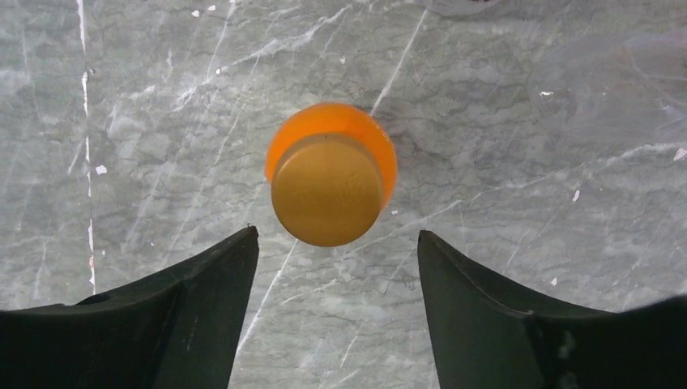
**How far into the scene is the point at <283, 327>, counting from the camera (centimeters)? Leave out the unit.**
26.8

**What distance is the point at <439, 176> from the camera at (centimeters)? Leave out the unit.**
24.3

**How far from the camera would you say the point at <64, 250> is (centimeters)? Leave out the unit.**
25.0

**Is the point at <183, 218> nearer to the point the photo was taken from than the point at <349, 164>?**
No

**Could you estimate how far the point at <486, 185> is from the camera (centimeters)? Leave out the unit.**
24.5

**How much distance separates the camera from the point at <353, 258> (centimeters)? Leave out the unit.**
25.6

**Estimate the real-world distance between the point at <183, 218> and the point at <283, 327>. (Unit: centimeters) Leave out the unit.**
11.0

